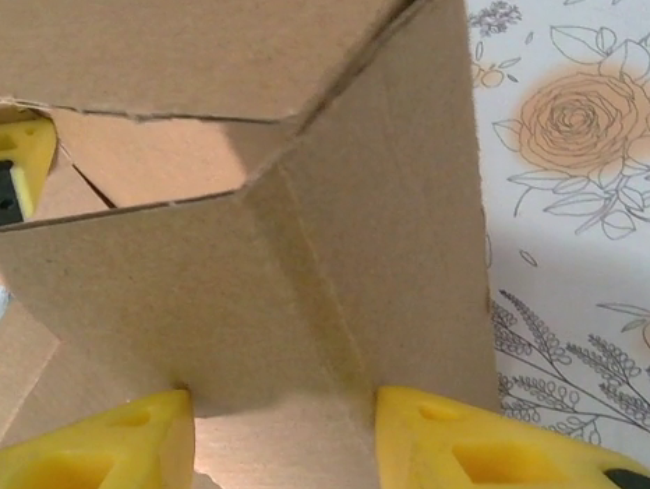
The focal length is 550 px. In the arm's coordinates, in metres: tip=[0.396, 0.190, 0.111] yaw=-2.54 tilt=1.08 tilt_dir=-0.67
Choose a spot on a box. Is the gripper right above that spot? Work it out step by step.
Box: at (255, 234)
Going straight down, the gripper lands at: (284, 414)
Offset right in the image ≈ 0.020 m (as if seen from straight overhead; perspective puts the point's pixel left of the landing spot)
Offset up in the image ≈ 0.008 m
Image right, in the arm's axes = (cos(yaw), sin(yaw)) = (cos(-2.54), sin(-2.54)) = (-0.824, -0.566)
Image up, in the arm's axes = (-sin(yaw), cos(yaw)) = (0.566, -0.824)
Move = offset right × image right + offset up × image up = 0.020 × (-0.824, -0.566) + 0.008 × (0.566, -0.824) = (-0.012, -0.018) m
Target = tip + move = (0.396, 0.190) + (-0.012, -0.018) = (0.384, 0.172) m
Length of the move = √((-0.012)² + (-0.018)²) = 0.022 m
Lined up (within 0.02 m)? 0.022 ≥ 0.02, so no
